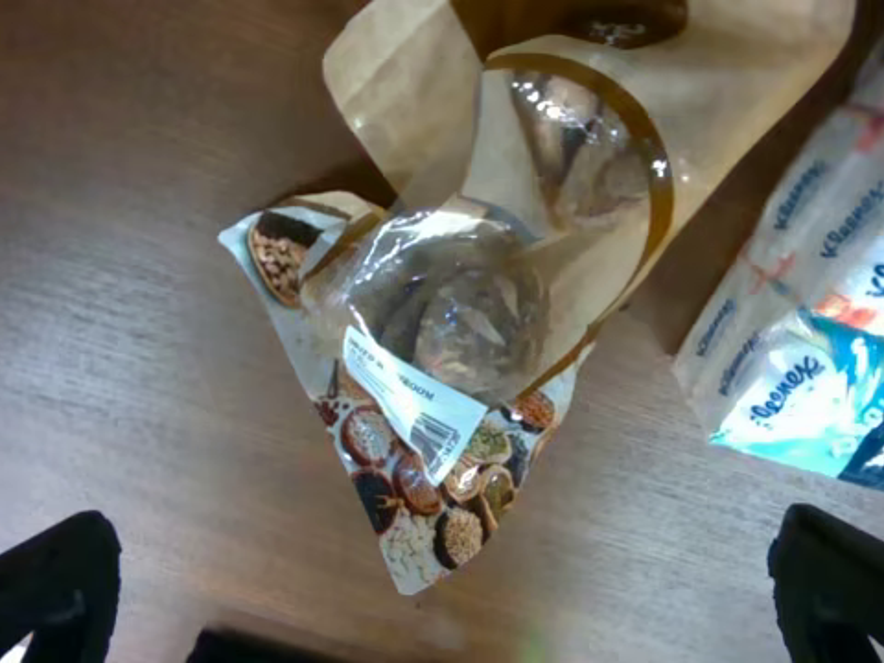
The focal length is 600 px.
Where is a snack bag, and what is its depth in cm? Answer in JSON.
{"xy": [555, 157], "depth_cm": 17.0}
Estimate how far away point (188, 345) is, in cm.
25.2
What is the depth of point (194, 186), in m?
0.22
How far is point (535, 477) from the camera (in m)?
0.27
